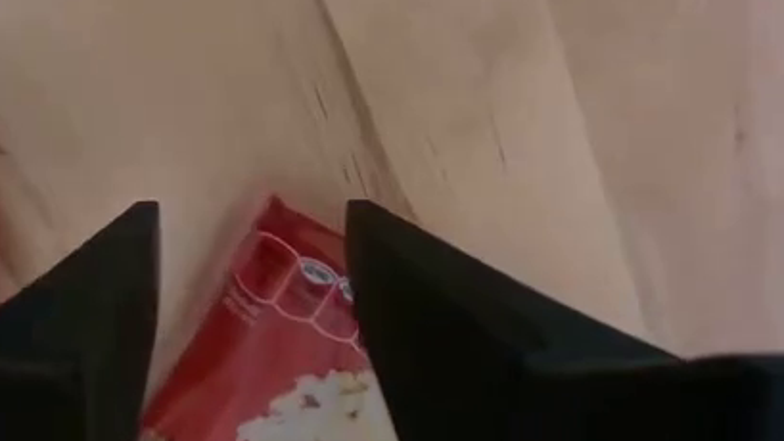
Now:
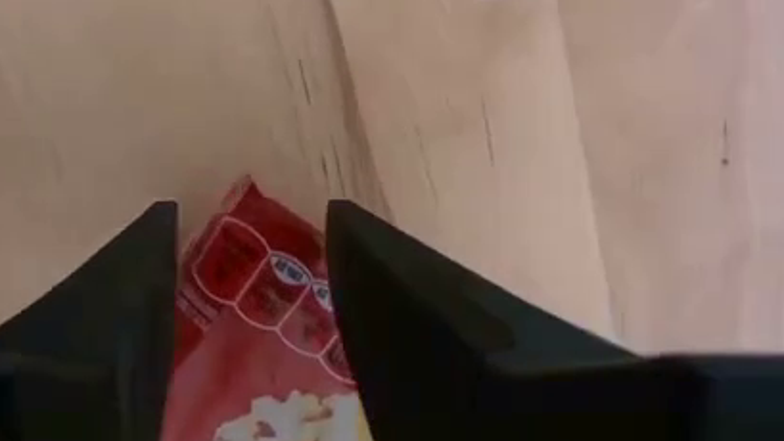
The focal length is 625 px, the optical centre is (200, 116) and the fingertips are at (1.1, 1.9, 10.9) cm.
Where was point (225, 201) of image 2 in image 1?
[257, 217]
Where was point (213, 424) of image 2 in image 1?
[266, 399]
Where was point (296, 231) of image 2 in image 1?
[321, 239]
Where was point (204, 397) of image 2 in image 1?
[256, 377]
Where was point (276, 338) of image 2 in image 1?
[312, 328]
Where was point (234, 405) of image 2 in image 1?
[282, 382]
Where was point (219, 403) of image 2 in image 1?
[269, 381]
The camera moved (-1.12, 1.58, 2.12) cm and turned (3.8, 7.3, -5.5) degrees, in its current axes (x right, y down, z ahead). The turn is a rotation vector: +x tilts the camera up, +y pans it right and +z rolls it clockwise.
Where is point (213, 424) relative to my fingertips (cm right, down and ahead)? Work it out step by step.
In image 1: (266, 399)
Lens distortion: small
With the camera's turn undone = (266, 399) rotated by (-3.8, -7.3, 5.5) degrees = (157, 451)
Parallax in x = 157 - 213 = -56 px
Pixels from centre = 157 - 200 = -43 px
Depth = (focal length × move right - pixels from centre × move ahead) / parallax = (625 × (-1.12) - (-43) × 2.12) / (-56) = (-700 - (-91.16)) / (-56) = -608.84 / (-56) = 10.9 cm
Right of the camera = (x - centre x) × depth / focal length = (213 - 200) × 10.9 / 625 = 0.2 cm
Down from the camera = (y - centre y) × depth / focal length = (424 - 116) × 10.9 / 625 = 5.4 cm
Offset = (right, down, depth) - fingertips = (0.2, 5.4, 10.9) - (1.1, 1.9, 10.9) = (-0.9, 3.5, 0.0) cm
Would the fingertips close on that exact spot? no
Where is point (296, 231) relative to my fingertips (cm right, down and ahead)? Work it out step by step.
In image 1: (321, 239)
Lens distortion: small
With the camera's turn undone = (321, 239) rotated by (-3.8, -7.3, 5.5) degrees = (227, 288)
Parallax in x = 227 - 296 = -69 px
Pixels from centre = 227 - 200 = 27 px
Depth = (focal length × move right - pixels from centre × move ahead) / parallax = (625 × (-1.12) - 27 × 2.12) / (-69) = (-700 - 57.24) / (-69) = -757.24 / (-69) = 11.0 cm
Right of the camera = (x - centre x) × depth / focal length = (296 - 200) × 11.0 / 625 = 1.7 cm
Down from the camera = (y - centre y) × depth / focal length = (231 - 116) × 11.0 / 625 = 2.0 cm
Offset = (right, down, depth) - fingertips = (1.7, 2.0, 11.0) - (1.1, 1.9, 10.9) = (0.6, 0.1, 0.1) cm
Would the fingertips close on that exact spot? yes
